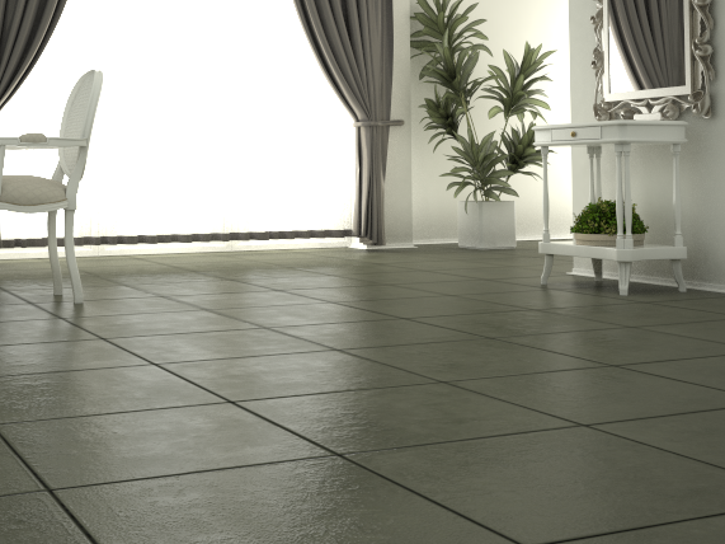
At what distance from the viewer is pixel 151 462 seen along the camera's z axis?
225 cm

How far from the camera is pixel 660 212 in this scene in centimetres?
579

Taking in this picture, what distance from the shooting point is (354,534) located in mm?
1831

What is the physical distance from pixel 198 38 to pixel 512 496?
20.3 ft

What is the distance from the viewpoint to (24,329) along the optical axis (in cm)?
410

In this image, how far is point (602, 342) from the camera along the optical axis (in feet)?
12.7

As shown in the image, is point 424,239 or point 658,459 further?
point 424,239

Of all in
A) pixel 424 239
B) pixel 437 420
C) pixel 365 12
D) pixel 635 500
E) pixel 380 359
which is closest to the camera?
pixel 635 500

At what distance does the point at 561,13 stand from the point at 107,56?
4162mm

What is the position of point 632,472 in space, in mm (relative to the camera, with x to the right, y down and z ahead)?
(505, 370, 2225)

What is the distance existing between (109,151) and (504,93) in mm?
3076

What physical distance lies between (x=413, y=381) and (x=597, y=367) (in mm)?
590

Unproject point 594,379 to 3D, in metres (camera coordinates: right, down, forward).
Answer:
(0.63, 0.29, 3.18)

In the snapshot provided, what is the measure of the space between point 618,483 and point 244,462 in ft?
2.31

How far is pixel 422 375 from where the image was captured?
3.22m

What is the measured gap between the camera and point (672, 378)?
10.5ft

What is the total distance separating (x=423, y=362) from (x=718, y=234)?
8.42 ft

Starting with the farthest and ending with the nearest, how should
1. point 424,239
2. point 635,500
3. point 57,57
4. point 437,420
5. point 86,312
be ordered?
point 424,239 > point 57,57 > point 86,312 > point 437,420 > point 635,500

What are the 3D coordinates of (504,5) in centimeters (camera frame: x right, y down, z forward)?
(120, -223, 933)

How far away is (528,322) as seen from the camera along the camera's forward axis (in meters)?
4.37

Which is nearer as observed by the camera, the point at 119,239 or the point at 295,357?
the point at 295,357

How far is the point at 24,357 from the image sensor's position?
3.48m
